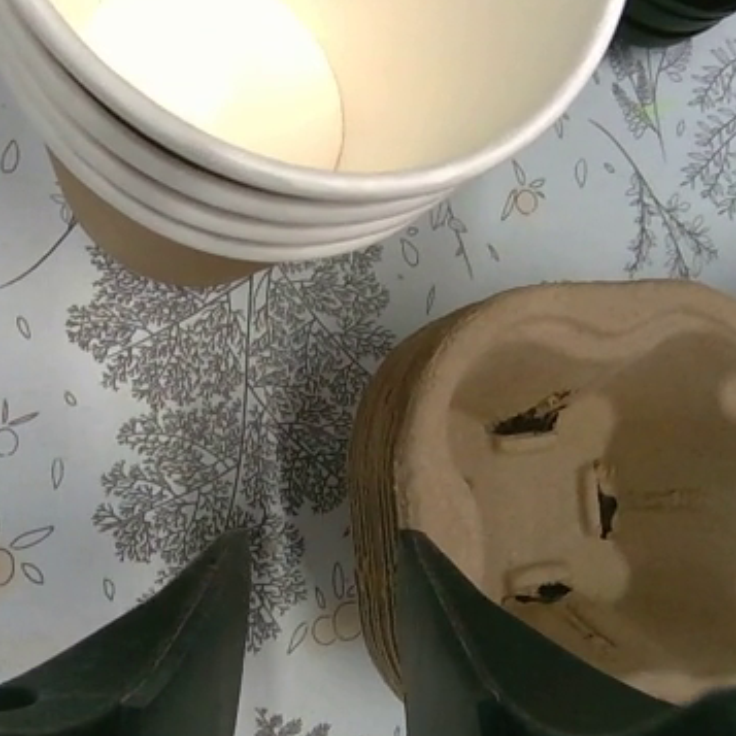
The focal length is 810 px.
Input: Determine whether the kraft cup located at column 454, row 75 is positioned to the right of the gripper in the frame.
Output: Yes.
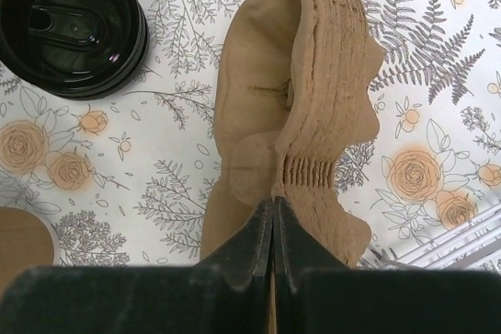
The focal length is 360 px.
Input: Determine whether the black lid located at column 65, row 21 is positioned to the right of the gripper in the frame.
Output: No.
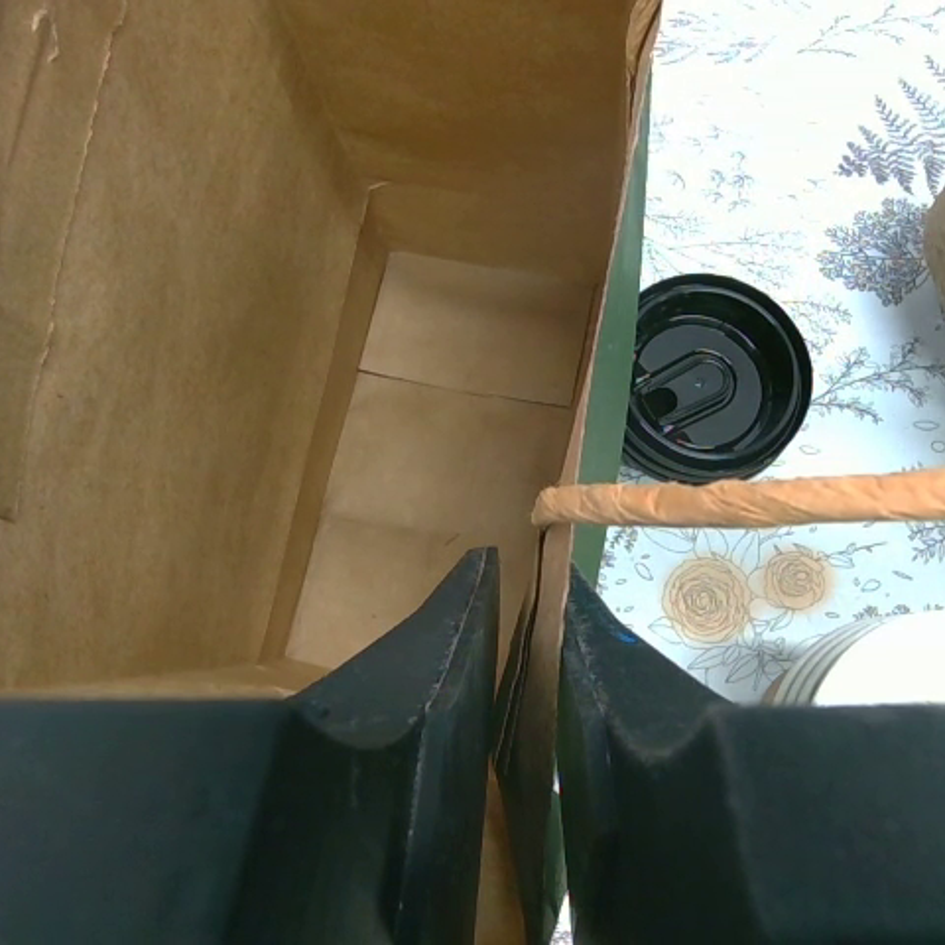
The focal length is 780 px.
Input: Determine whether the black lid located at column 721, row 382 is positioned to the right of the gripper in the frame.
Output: Yes.
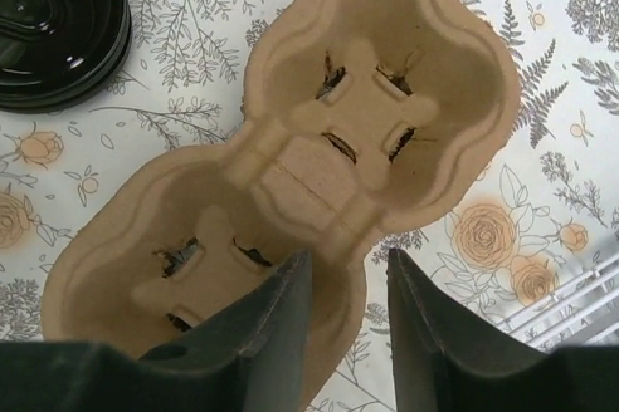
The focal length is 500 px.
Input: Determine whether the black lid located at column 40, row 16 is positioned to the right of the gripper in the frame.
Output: No.
